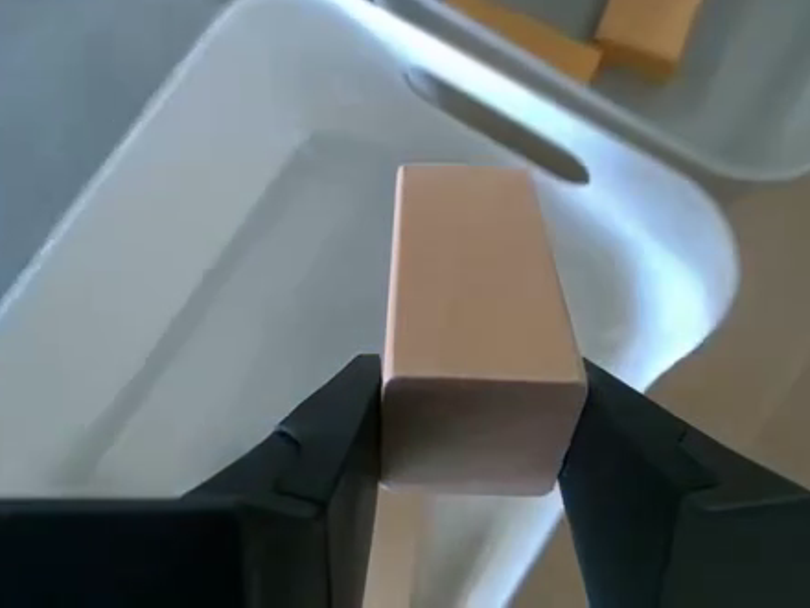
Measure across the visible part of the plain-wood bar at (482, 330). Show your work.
Real size ≈ 2.9 cm
Opposite edges: (387, 330), (571, 330)
Size in pixels = 571 − 387 = 184 px
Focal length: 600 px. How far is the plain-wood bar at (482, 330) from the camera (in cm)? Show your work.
Depth = focal length × real size / size in pixels = 600 × 2.9 / 184 = 9.5 cm
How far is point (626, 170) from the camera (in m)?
0.140
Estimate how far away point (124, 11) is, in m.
1.256
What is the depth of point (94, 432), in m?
0.205
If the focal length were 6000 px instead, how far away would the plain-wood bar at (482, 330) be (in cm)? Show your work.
Depth = focal length × real size / size in pixels = 6000 × 2.9 / 184 = 94.6 cm
